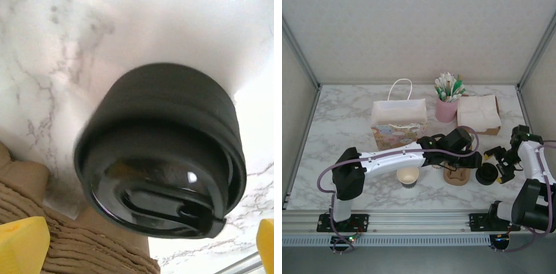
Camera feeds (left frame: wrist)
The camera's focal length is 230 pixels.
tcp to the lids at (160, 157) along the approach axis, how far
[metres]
0.010
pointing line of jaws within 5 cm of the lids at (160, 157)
Yep
